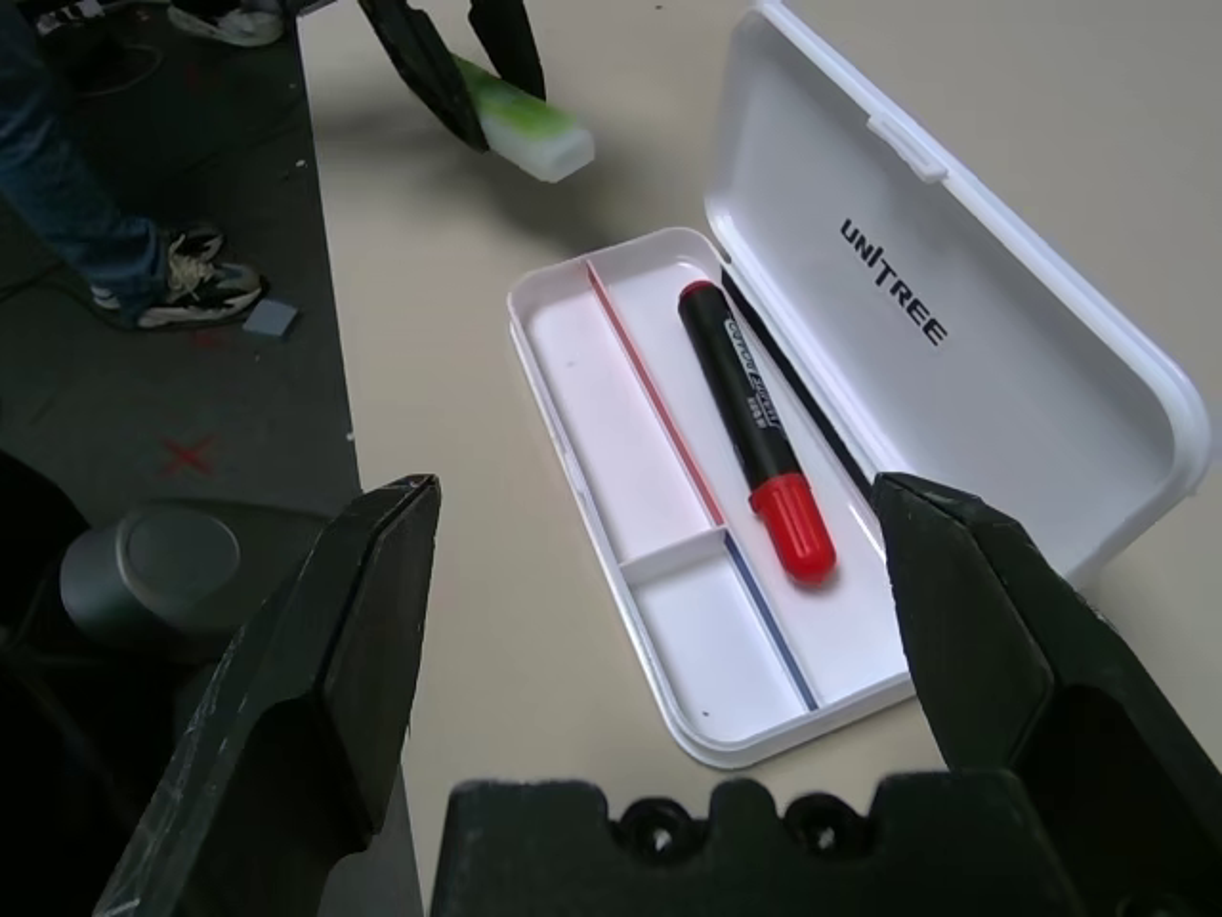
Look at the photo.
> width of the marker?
0.016 m.
